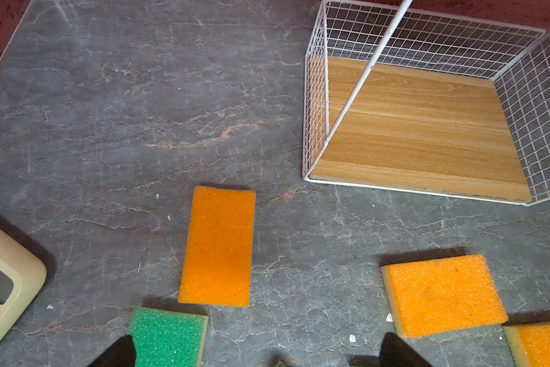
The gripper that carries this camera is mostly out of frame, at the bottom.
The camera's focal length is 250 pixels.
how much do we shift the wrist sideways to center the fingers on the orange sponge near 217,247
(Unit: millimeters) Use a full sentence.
The lateral move that lines the hand up with the orange sponge near 217,247 is 39mm to the left.
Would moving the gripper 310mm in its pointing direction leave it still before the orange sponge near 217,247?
no
